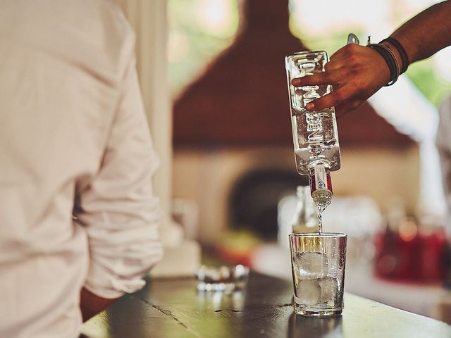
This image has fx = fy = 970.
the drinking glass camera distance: 1.4 meters
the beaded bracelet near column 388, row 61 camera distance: 1.5 meters
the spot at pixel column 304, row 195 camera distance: 1.7 meters
